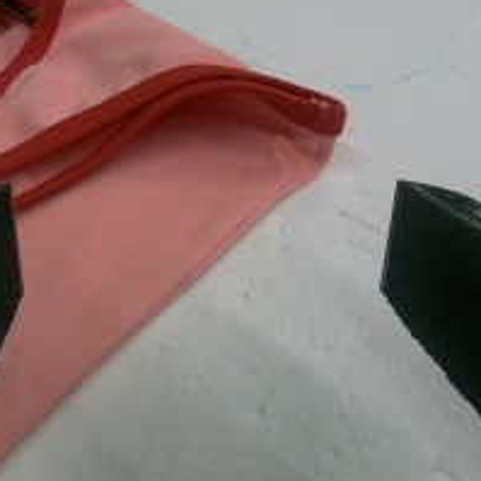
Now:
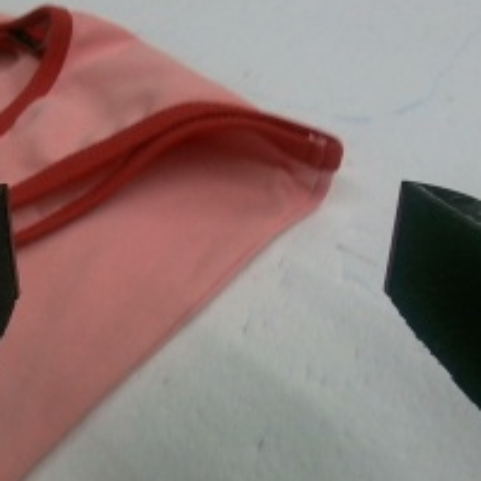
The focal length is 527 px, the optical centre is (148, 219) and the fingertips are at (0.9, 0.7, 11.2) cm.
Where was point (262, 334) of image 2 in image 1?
[262, 301]
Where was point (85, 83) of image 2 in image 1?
[79, 48]
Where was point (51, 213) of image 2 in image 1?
[45, 180]
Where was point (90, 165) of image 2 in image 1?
[85, 130]
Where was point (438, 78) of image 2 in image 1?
[442, 46]
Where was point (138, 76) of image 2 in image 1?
[134, 40]
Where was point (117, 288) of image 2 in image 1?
[113, 254]
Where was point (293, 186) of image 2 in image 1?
[294, 152]
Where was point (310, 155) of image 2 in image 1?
[312, 120]
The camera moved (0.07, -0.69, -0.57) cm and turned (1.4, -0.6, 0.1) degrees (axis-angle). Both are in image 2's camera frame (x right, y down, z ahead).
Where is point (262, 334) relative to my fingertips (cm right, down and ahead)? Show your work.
In image 1: (262, 301)
Lens distortion: small
With the camera's turn undone = (262, 301) rotated by (-1.4, 0.6, -0.1) degrees = (268, 314)
Shift in y = 314 - 334 = -20 px
Pixels from centre = 314 - 219 = 95 px
Depth = (focal length × move down - pixels from centre × move ahead) / shift = (527 × (-0.69) - 95 × (-0.57)) / (-20) = (-363.63 - (-54.15)) / (-20) = -309.48 / (-20) = 15.5 cm
Right of the camera = (x - centre x) × depth / focal length = (262 - 148) × 15.5 / 527 = 3.4 cm
Down from the camera = (y - centre y) × depth / focal length = (334 - 219) × 15.5 / 527 = 3.4 cm
Offset = (right, down, depth) - fingertips = (3.4, 3.4, 15.5) - (0.9, 0.7, 11.2) = (2.5, 2.7, 4.3) cm
Between the fingers? no
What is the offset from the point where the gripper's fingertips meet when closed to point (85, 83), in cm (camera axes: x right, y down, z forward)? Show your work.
In image 1: (79, 48)
Lens distortion: small
With the camera's turn undone = (79, 48) rotated by (-1.4, 0.6, -0.1) degrees = (85, 62)
Shift in y = 62 - 83 = -21 px
Pixels from centre = 62 - 219 = -157 px
Depth = (focal length × move down - pixels from centre × move ahead) / shift = (527 × (-0.69) - (-157) × (-0.57)) / (-21) = (-363.63 - 89.49) / (-21) = -453.12 / (-21) = 21.6 cm
Right of the camera = (x - centre x) × depth / focal length = (85 - 148) × 21.6 / 527 = -2.6 cm
Down from the camera = (y - centre y) × depth / focal length = (83 - 219) × 21.6 / 527 = -5.6 cm
Offset = (right, down, depth) - fingertips = (-2.6, -5.6, 21.6) - (0.9, 0.7, 11.2) = (-3.5, -6.3, 10.4) cm
Between the fingers? no
